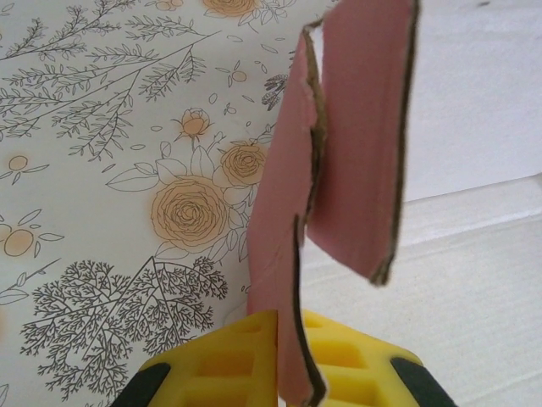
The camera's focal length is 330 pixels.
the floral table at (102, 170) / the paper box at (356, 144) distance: 15.3 cm
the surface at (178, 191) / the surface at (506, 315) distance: 18.9 cm
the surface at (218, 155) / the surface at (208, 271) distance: 6.6 cm
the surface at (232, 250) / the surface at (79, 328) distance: 7.5 cm
